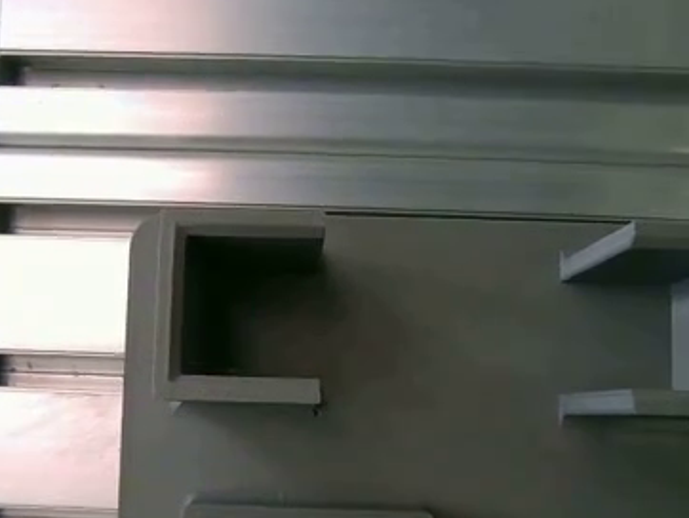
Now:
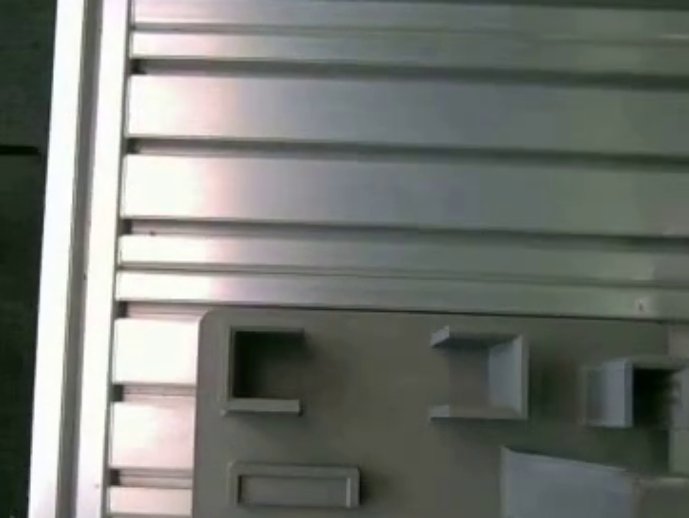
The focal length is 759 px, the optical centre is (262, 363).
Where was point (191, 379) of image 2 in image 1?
[117, 344]
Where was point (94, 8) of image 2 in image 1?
out of view
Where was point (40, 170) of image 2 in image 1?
hidden
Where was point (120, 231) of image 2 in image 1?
out of view
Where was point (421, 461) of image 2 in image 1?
[546, 497]
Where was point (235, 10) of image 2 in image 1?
out of view
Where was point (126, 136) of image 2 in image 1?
out of view
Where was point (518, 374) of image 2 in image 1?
out of view
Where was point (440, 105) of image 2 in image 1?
out of view
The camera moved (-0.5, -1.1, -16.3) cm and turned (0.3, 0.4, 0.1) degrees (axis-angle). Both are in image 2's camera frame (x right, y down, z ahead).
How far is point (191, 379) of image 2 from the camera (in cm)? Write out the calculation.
In image 1: (117, 344)
Lens distortion: small
Without the rotation = (117, 344) rotated by (-0.3, -0.4, -0.1) degrees = (111, 348)
Parallax in x = 111 − 191 = -80 px
Pixels from centre = 111 − 262 = -151 px
Depth = (focal length × move right − pixels from centre × move ahead) ÷ parallax = (759 × (-0.5) − (-151) × (-16.3)) ÷ (-80) = (-379.5 − 2461.3) ÷ (-80) = -2840.8 ÷ (-80) = 35.5 cm
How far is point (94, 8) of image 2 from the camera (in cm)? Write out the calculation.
In image 1: out of view, so can't triangulate
Estimated depth ≈ 37.4 cm
